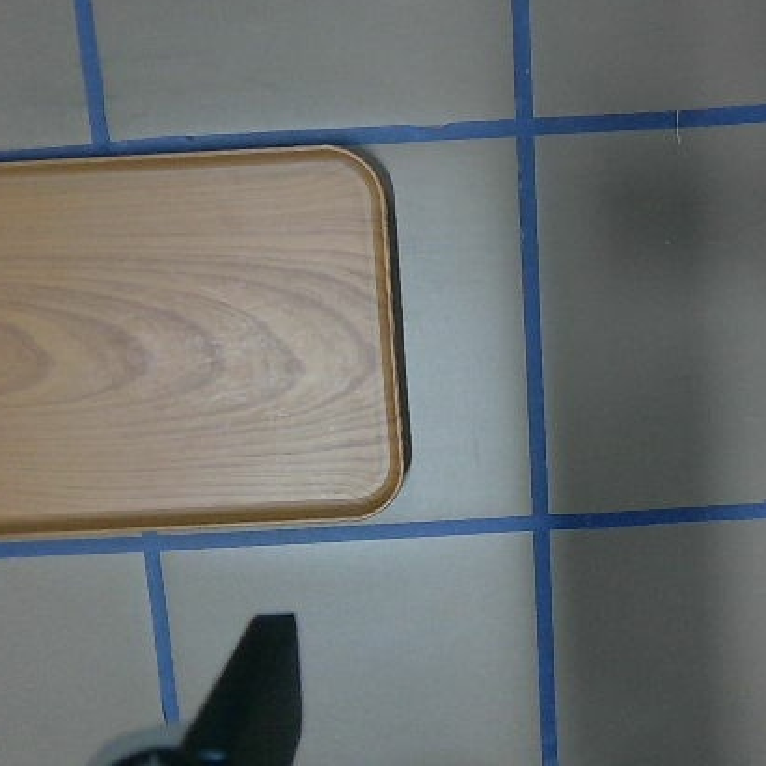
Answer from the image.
Before approaching the tray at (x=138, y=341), how far must I move horizontally and vertically to be lined up? A rough figure will do. Answer in a sentence. -> Lining the jaws up with the tray requires a translation of 22 centimeters left and 1 centimeter up.
What's the approach-axis offset to the tray from the fingertips? A rough figure will do. Answer in a sentence. -> Depth-wise, along the approach, the tray lies in front of the fingers by 36 centimeters.
